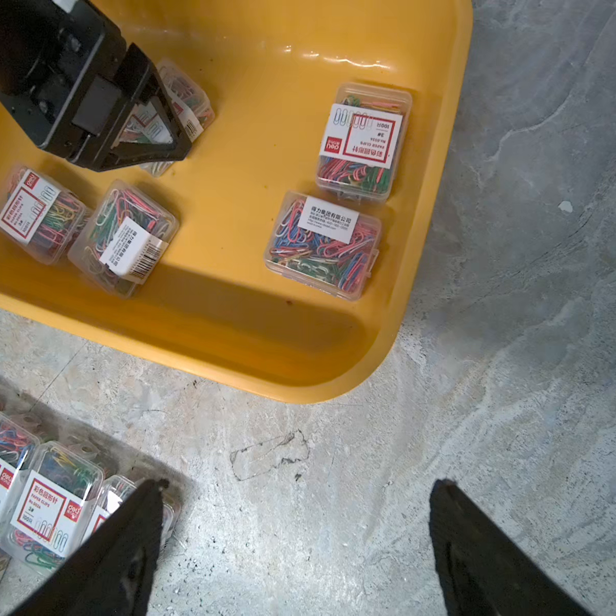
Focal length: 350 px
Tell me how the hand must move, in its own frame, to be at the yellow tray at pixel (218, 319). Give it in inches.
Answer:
You'd move 2.1 inches left, 1.4 inches down and 6.3 inches forward.
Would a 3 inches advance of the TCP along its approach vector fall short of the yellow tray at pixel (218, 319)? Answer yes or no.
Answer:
yes
